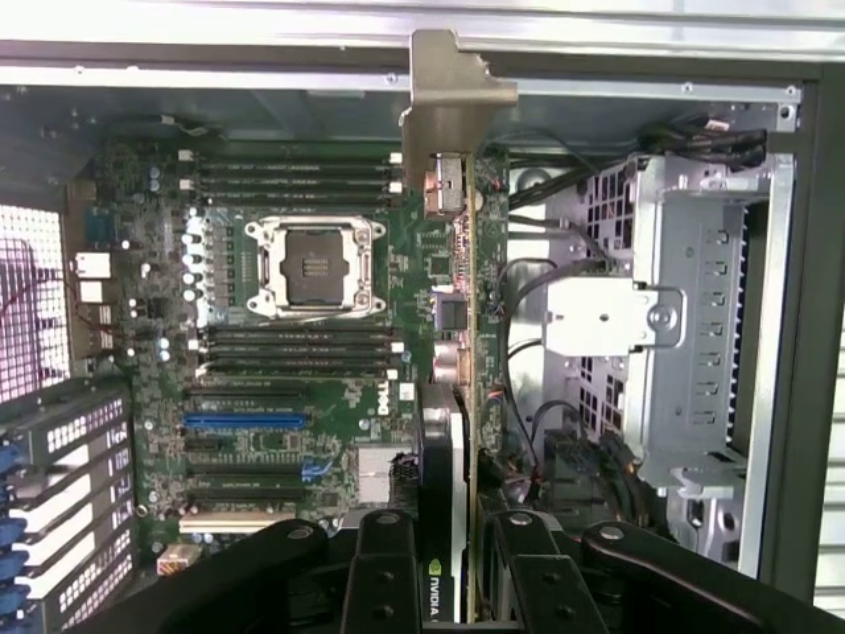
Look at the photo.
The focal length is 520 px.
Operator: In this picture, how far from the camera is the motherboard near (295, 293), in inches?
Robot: 15.2 inches.
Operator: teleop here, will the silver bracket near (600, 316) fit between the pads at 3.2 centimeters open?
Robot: Nope.
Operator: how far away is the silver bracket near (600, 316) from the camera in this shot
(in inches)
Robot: 12.5 inches.
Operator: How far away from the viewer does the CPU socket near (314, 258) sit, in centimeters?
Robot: 38.5 centimeters.
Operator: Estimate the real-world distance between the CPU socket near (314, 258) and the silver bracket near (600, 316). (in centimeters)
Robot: 20.4 centimeters.
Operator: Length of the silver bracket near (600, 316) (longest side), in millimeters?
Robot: 84 millimeters.
